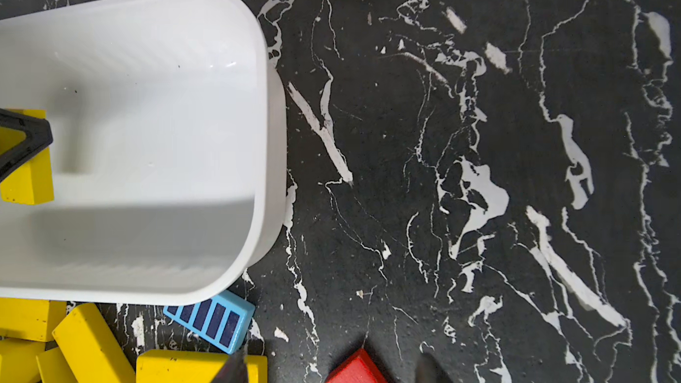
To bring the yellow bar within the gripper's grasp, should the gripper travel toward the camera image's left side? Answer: Yes.
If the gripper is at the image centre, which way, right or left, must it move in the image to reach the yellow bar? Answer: Left.
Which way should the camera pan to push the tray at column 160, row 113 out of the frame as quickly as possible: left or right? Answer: Right.
